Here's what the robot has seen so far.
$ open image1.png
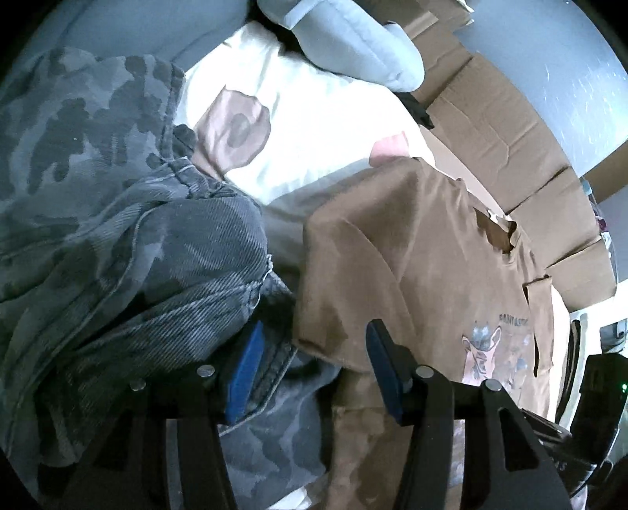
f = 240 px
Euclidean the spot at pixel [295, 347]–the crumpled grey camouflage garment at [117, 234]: 10.6cm
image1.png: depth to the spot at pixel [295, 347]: 12.6cm
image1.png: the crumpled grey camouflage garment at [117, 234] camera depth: 7.9cm
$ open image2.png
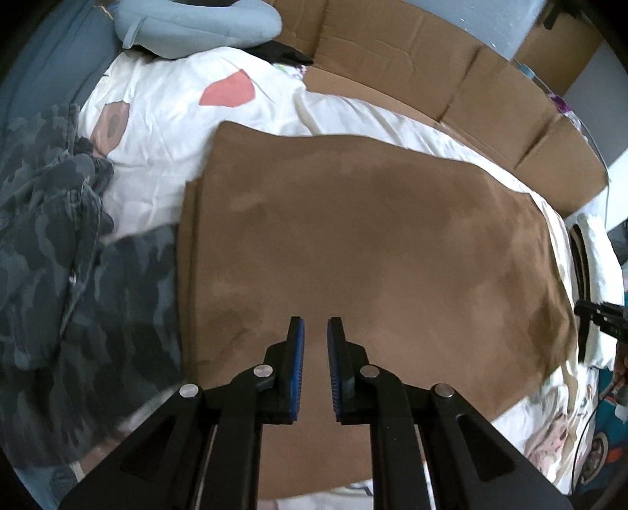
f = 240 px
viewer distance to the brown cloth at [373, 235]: 21.1cm
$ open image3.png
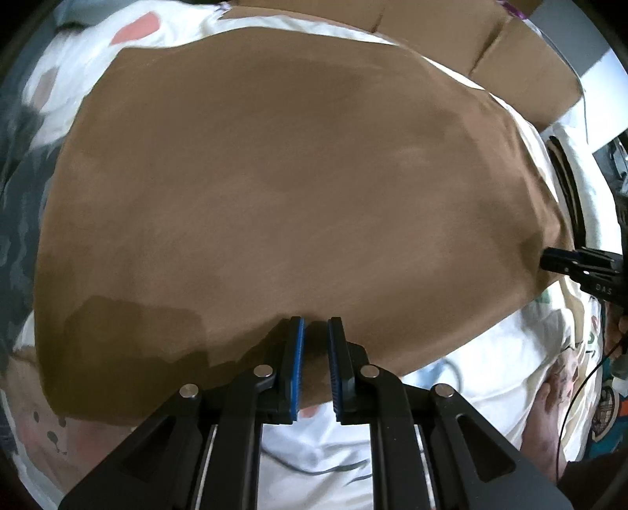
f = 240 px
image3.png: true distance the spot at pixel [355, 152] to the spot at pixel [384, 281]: 8.6cm
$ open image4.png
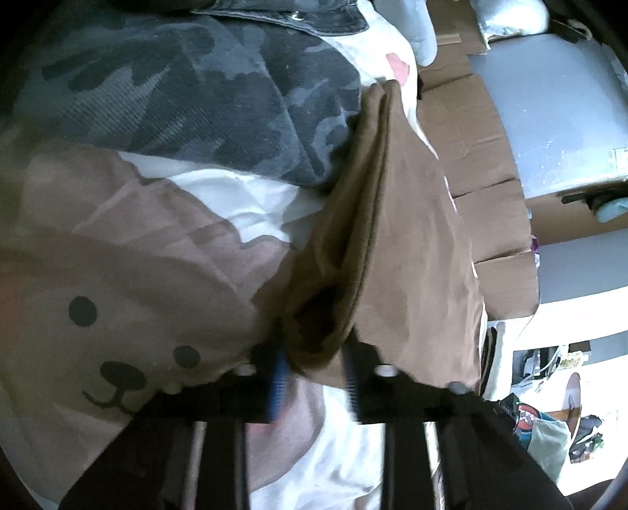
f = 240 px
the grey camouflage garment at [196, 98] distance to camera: 5.9cm
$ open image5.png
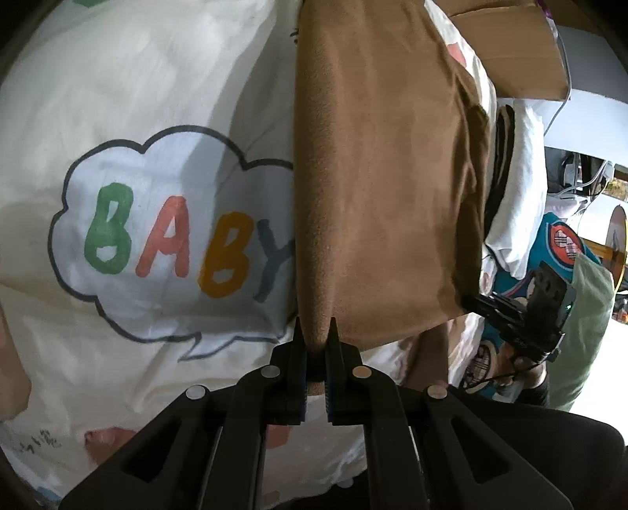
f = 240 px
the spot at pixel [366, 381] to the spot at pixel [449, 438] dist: 3.7cm
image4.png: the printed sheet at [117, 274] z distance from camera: 6.0cm
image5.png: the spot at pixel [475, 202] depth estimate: 24.0cm
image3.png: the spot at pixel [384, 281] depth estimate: 12.9cm
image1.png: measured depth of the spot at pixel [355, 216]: 18.3cm
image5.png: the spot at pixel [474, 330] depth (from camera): 43.9cm
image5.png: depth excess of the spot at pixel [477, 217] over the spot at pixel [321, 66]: 15.2cm
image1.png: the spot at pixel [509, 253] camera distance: 33.0cm
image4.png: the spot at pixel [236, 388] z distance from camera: 6.8cm
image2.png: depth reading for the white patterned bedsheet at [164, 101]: 19.0cm
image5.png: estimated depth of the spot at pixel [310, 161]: 10.3cm
